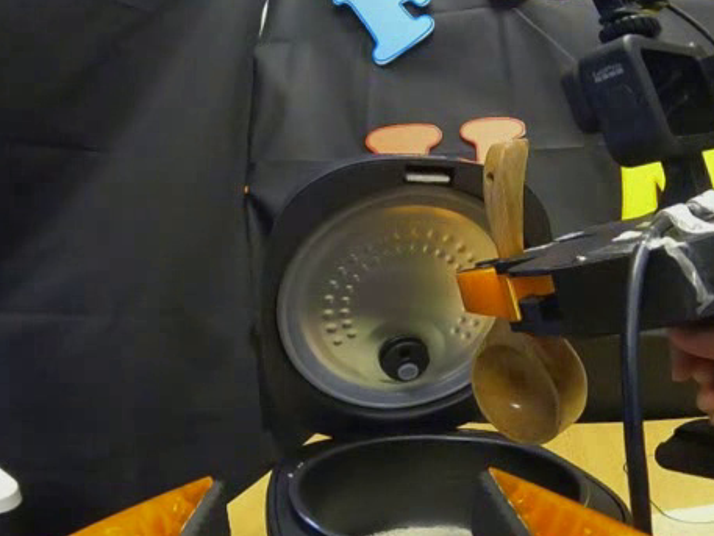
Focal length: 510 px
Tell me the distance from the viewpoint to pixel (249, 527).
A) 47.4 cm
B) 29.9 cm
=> A
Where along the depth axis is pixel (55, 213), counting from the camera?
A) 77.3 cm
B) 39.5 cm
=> A
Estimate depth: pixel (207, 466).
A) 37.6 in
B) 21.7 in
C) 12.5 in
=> A
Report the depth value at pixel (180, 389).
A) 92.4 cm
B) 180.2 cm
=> A
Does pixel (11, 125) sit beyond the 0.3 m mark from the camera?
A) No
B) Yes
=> B
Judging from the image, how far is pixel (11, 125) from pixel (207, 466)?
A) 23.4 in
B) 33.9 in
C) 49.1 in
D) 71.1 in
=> B
